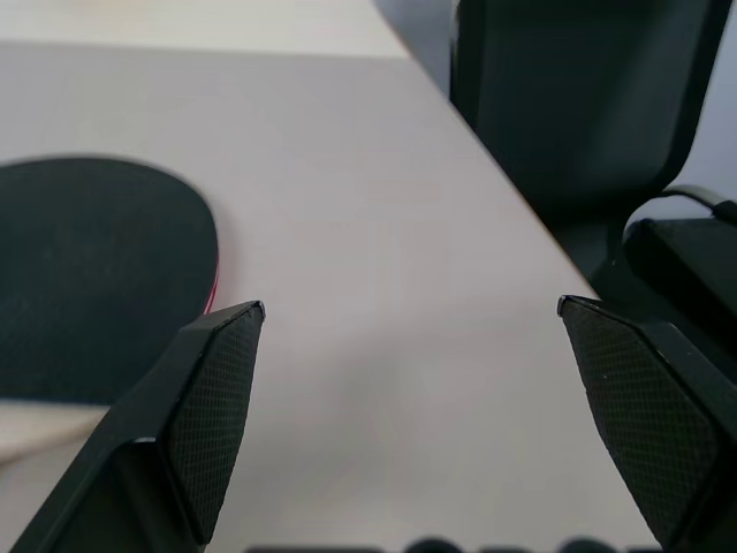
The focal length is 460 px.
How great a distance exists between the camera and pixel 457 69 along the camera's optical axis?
526 mm

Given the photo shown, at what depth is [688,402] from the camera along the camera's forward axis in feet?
0.210

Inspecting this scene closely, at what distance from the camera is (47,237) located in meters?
0.200

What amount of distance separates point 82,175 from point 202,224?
0.240ft

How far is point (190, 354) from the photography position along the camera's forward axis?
7.2cm

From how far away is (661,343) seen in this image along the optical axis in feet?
0.239

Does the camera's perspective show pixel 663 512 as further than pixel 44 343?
No

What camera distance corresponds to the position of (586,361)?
93 millimetres

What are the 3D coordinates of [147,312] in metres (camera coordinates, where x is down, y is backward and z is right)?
(0.014, -0.179, -0.085)

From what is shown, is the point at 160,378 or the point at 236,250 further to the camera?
the point at 236,250

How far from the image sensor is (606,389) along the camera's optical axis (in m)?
0.084

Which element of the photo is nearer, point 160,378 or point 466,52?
point 160,378

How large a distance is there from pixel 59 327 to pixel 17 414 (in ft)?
0.110

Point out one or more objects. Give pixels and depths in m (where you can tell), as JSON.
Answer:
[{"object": "paddle", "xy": [93, 278], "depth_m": 0.188}, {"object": "black chair", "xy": [576, 104]}]

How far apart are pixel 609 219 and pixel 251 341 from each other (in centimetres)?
85.9

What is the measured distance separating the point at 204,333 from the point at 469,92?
54.7 cm

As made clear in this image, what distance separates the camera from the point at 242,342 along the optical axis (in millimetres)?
90

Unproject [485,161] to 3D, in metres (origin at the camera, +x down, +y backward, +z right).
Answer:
(-0.079, -0.314, 0.085)
